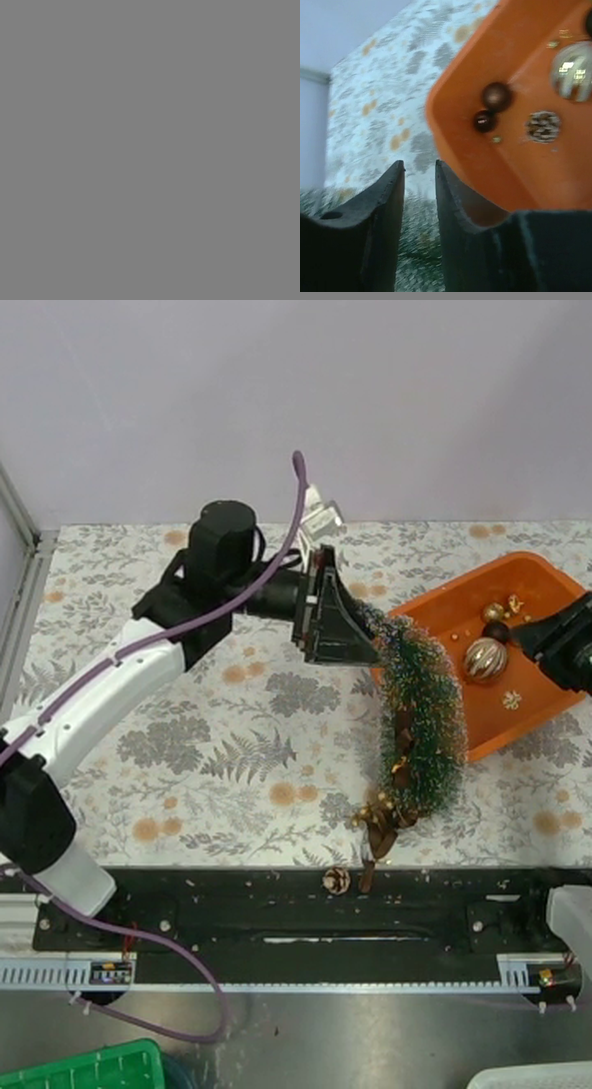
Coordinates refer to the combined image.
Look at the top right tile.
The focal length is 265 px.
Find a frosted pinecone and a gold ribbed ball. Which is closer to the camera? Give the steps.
Frosted pinecone: pixel (541, 125), depth ≈ 34.7 cm
Gold ribbed ball: pixel (580, 69), depth ≈ 29.3 cm
Depths: 29.3 < 34.7
Answer: gold ribbed ball
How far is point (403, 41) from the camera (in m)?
0.69
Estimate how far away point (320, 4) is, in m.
0.69
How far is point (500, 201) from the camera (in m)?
0.34
